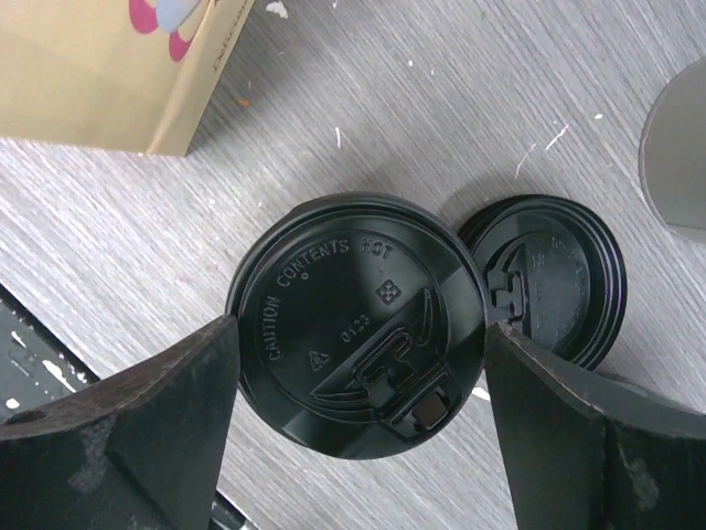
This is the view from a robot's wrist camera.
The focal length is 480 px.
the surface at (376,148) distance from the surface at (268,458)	0.180 m.
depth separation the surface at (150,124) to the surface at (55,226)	0.069 m.
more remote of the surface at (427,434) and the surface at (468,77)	The surface at (468,77).
